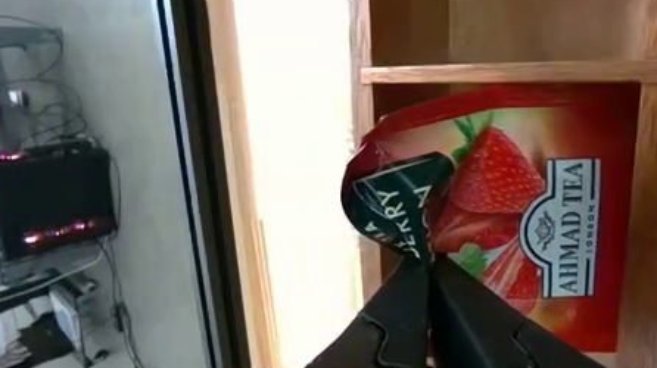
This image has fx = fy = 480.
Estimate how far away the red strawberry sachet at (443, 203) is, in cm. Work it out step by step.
Actual span: about 6.2 cm
Edges: (342, 195), (626, 219)
Span in the image = sqrt((626 - 342)^2 + (219 - 195)^2) = 285 px
Distance from the camera = focal length * actual span / span in the image = 480 * 6.2 / 285 = 10.4 cm
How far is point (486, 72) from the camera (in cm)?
10.3
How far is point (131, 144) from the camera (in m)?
2.209
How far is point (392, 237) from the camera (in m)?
0.098
